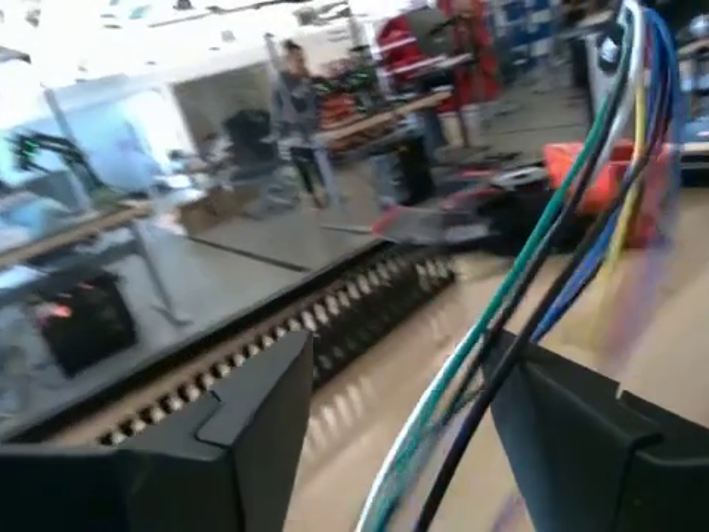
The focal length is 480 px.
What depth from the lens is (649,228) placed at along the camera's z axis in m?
0.465

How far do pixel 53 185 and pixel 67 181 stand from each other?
0.276 feet

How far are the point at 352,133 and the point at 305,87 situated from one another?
564 mm

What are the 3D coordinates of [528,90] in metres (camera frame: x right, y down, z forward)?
(1.732, -1.747, 4.775)

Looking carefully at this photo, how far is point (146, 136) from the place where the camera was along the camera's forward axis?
3.997 metres

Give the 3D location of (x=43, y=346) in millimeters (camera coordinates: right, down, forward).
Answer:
(-1922, 498, 2917)

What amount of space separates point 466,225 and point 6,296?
3.117m

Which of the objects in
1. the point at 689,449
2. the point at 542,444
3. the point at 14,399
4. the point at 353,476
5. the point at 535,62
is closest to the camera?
the point at 689,449

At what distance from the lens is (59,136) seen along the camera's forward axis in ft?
10.380

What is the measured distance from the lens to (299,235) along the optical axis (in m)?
4.203

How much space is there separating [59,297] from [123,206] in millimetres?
655

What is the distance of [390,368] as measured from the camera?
36.9 centimetres

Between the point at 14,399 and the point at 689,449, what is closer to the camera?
the point at 689,449

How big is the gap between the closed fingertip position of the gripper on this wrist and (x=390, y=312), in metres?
0.314

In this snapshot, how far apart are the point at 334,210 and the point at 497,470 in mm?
4037

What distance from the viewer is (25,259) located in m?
2.599

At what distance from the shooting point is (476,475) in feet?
0.829

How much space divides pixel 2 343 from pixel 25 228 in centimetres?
80.9

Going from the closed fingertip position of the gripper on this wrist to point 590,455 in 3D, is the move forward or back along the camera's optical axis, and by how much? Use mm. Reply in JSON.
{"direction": "back", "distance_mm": 43}

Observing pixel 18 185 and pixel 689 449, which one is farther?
pixel 18 185

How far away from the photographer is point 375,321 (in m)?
0.411

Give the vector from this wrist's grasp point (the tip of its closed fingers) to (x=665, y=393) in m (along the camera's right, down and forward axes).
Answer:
(0.166, 0.052, 0.158)

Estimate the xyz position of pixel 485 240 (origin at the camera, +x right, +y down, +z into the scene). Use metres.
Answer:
(0.143, -0.028, 0.525)

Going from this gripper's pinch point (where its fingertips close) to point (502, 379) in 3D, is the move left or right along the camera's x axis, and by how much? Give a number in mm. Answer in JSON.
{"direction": "right", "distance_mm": 20}

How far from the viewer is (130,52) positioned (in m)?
3.914

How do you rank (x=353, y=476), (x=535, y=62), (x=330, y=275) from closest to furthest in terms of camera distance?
(x=353, y=476), (x=330, y=275), (x=535, y=62)

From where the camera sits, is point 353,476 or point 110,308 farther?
point 110,308
